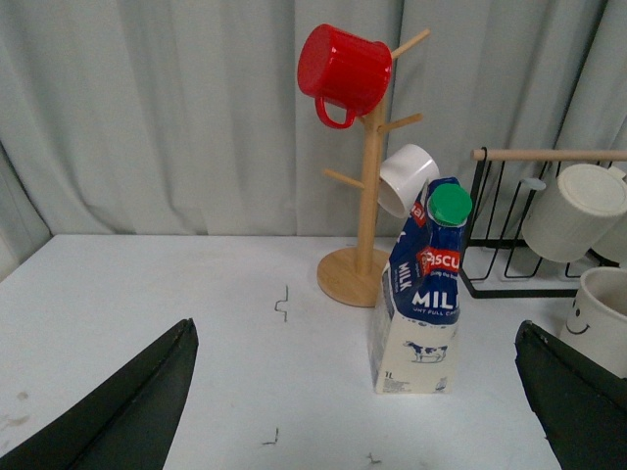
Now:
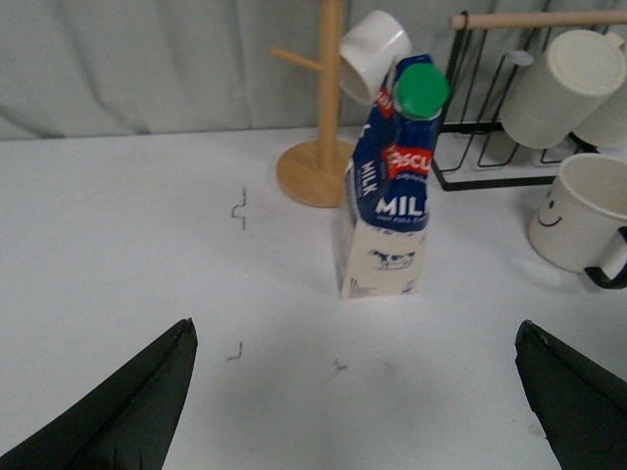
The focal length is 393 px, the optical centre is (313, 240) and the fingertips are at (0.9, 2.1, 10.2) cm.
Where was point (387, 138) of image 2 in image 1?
[421, 242]
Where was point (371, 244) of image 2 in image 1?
[407, 335]
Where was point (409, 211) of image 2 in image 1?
[442, 304]
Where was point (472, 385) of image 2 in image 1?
out of view
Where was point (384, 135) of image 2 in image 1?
[418, 240]
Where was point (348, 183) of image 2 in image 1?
[385, 281]
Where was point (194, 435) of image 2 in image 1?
out of view
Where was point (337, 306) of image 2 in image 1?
[371, 400]
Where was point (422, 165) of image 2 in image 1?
[452, 265]
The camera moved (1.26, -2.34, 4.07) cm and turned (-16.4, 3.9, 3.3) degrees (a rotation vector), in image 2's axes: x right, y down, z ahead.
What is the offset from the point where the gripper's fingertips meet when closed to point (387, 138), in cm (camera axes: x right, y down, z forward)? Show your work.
In image 1: (421, 242)
Lens distortion: small
Corrected for the turn = (421, 242) rotated by (16.4, -3.9, -3.3) degrees = (393, 122)
Parallax in y = 122 - 138 = -16 px
Pixels from centre = 122 - 240 = -118 px
Depth = (focal length · move down - pixels from centre · move ahead) / parallax = (393 · (-2.34) - (-118) · 4.07) / (-16) = (-919.62 - (-480.26)) / (-16) = -439.36 / (-16) = 27.5 cm
Right of the camera = (x - centre x) · depth / focal length = (387 - 313) · 27.5 / 393 = 5.2 cm
Down from the camera = (y - centre y) · depth / focal length = (138 - 240) · 27.5 / 393 = -7.1 cm
Offset = (right, down, depth) - fingertips = (5.2, -7.1, 27.5) - (0.9, 2.1, 10.2) = (4.3, -9.2, 17.3) cm
If I closed now, would that point be between the fingertips? no
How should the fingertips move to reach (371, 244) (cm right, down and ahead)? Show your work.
In image 1: (407, 335)
Lens distortion: small
Corrected for the turn = (407, 335) rotated by (16.4, -3.9, -3.3) degrees = (379, 216)
Parallax in y = 216 - 244 = -28 px
Pixels from centre = 216 - 240 = -24 px
Depth = (focal length · move down - pixels from centre · move ahead) / parallax = (393 · (-2.34) - (-24) · 4.07) / (-28) = (-919.62 - (-97.68)) / (-28) = -821.94 / (-28) = 29.4 cm
Right of the camera = (x - centre x) · depth / focal length = (371 - 313) · 29.4 / 393 = 4.3 cm
Down from the camera = (y - centre y) · depth / focal length = (244 - 240) · 29.4 / 393 = 0.3 cm
Offset = (right, down, depth) - fingertips = (4.3, 0.3, 29.4) - (0.9, 2.1, 10.2) = (3.4, -1.8, 19.2) cm
If I closed now, would that point be between the fingertips? no
